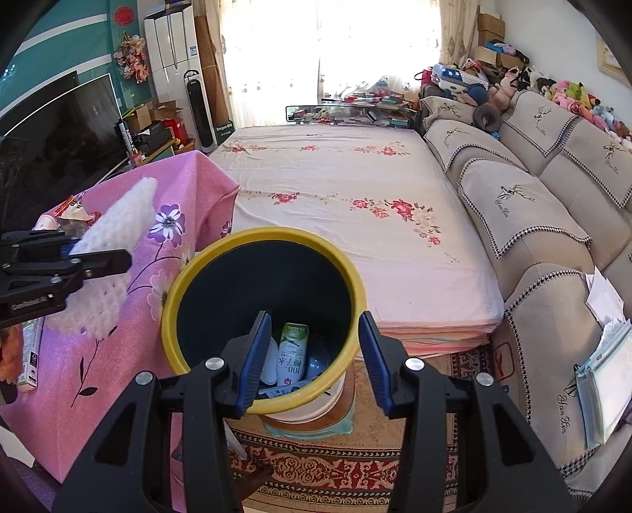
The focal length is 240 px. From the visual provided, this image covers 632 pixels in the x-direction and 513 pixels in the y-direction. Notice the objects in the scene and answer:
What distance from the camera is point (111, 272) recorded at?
133 millimetres

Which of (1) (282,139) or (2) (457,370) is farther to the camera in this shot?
(1) (282,139)

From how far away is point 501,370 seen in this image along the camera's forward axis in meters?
0.618

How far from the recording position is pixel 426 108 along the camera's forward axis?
1625mm

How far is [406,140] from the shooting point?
69.36 inches

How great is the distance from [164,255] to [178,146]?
2257mm

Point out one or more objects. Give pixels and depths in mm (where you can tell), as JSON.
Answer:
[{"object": "floral sheet", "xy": [356, 189], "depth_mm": 1247}, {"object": "green-and-white drink carton", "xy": [293, 351], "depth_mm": 405}, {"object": "beige sofa", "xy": [545, 220]}]

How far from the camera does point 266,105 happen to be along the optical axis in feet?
7.594

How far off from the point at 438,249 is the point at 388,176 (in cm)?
61.2

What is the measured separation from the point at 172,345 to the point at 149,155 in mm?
2046

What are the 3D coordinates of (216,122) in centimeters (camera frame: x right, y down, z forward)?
(-107.5, -150.4, 223.0)

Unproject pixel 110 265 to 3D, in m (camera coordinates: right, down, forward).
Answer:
(-0.147, 0.006, 0.130)

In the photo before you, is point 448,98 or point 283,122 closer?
point 448,98

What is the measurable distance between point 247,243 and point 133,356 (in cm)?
21.0

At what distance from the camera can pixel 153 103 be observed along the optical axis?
1513 millimetres

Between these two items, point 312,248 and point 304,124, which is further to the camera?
point 304,124

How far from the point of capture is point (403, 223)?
104.1cm

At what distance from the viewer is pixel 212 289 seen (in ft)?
1.062
